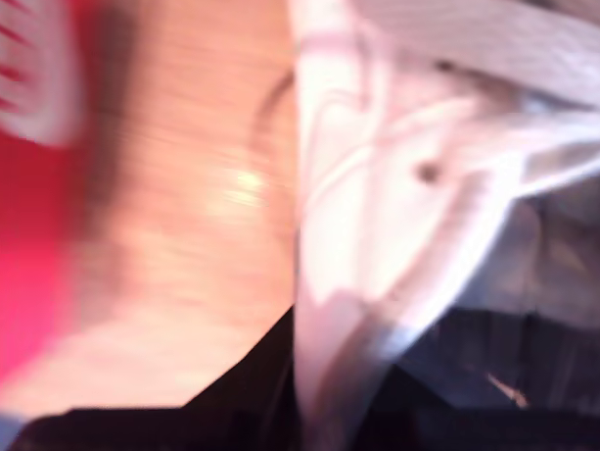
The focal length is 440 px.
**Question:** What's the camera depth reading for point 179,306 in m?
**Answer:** Estimated at 0.201 m.

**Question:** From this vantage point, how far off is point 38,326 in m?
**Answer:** Roughly 0.196 m from the viewpoint.

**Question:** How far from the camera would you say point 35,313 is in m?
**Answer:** 0.191 m or so.

